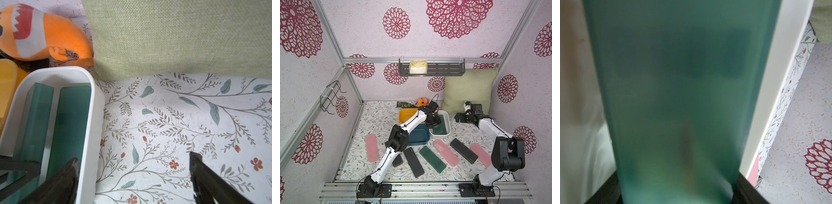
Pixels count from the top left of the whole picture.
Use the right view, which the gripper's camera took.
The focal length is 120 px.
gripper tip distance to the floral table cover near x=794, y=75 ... 33.3 cm
